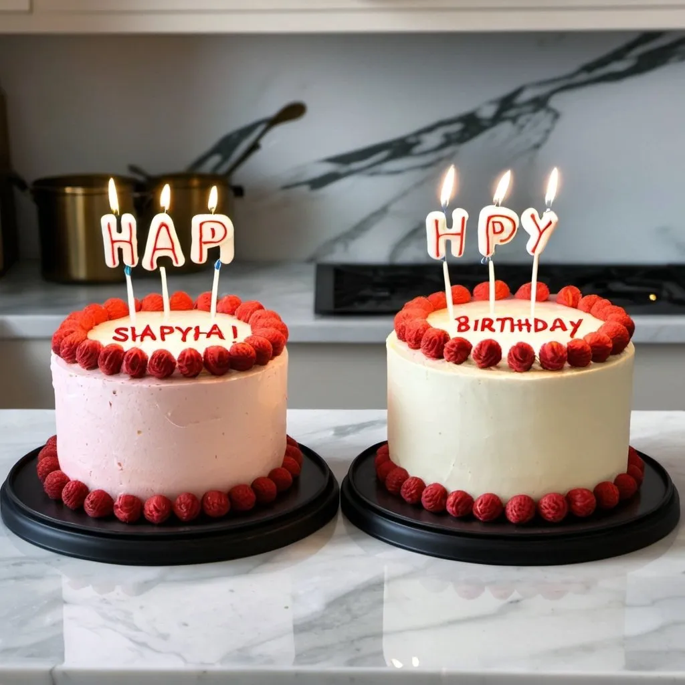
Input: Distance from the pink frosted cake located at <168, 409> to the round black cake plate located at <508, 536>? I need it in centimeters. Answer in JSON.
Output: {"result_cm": 28.7}
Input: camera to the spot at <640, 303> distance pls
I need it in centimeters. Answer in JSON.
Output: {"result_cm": 205.9}
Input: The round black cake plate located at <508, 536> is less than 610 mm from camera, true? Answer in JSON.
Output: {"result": false}
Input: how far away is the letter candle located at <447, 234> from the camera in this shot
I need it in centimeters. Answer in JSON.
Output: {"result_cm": 134.1}
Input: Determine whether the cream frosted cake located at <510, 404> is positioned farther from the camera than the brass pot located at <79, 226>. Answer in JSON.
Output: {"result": false}
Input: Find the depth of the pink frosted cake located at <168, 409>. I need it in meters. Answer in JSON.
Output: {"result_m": 1.270}
